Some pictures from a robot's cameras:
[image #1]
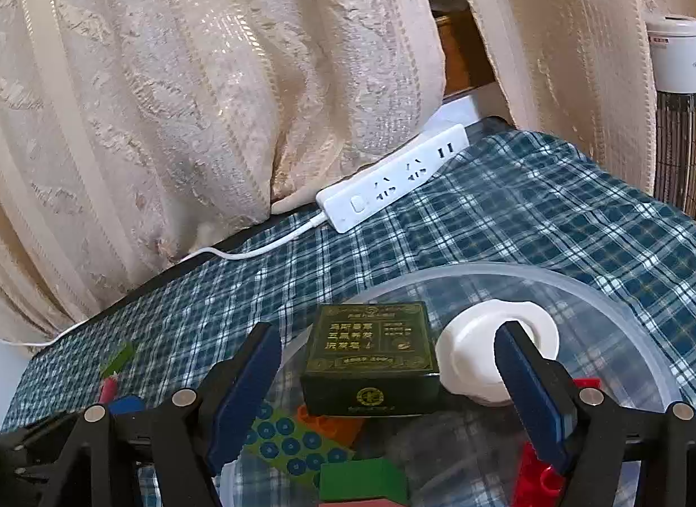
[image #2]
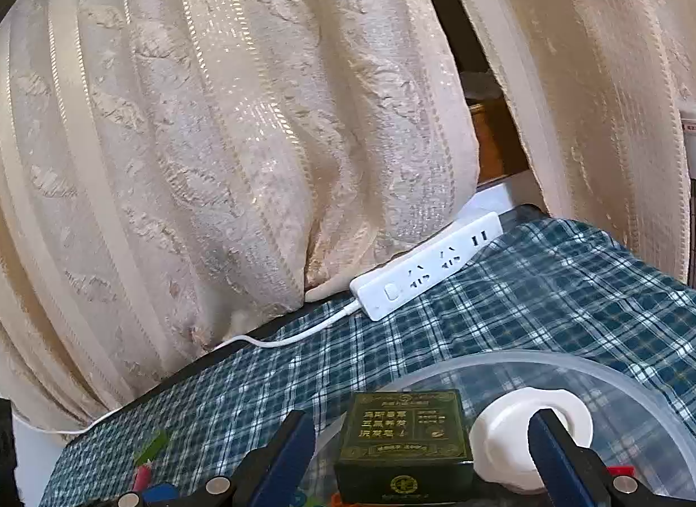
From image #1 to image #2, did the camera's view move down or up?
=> up
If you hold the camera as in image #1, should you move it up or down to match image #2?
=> up
